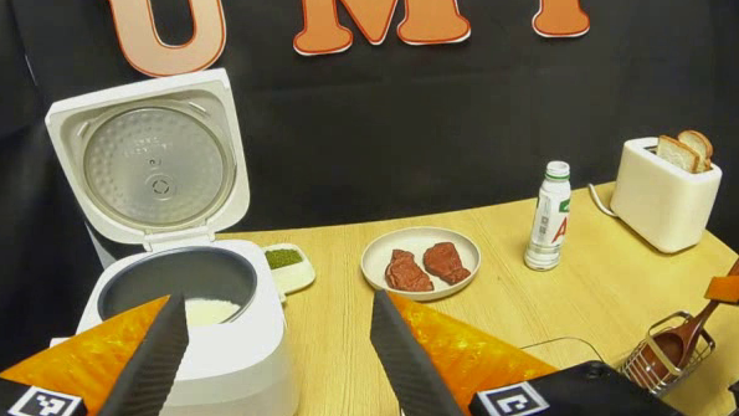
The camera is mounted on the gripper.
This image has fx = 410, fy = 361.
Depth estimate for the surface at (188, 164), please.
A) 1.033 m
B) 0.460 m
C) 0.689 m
B

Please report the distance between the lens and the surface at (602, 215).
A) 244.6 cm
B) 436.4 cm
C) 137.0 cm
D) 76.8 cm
D

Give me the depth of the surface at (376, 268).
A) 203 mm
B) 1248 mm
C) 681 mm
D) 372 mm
C

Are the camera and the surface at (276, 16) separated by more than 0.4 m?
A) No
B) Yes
B

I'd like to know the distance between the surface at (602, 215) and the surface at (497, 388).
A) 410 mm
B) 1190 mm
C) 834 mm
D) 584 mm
C

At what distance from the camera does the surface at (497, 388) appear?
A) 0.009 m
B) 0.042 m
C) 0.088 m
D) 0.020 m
C

